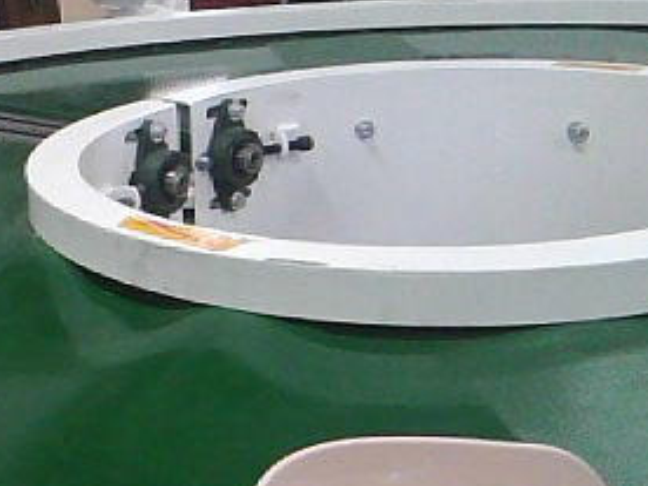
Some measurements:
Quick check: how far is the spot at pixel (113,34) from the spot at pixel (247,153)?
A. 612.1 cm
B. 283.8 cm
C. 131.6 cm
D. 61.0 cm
D
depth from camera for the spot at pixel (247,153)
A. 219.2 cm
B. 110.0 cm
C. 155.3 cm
B
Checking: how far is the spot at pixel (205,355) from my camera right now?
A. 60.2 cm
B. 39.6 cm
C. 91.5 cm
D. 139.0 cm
A
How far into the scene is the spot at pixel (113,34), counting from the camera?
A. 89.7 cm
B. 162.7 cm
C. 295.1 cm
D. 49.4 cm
B
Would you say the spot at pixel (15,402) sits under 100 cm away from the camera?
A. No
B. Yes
B
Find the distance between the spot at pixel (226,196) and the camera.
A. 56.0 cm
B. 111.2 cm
B
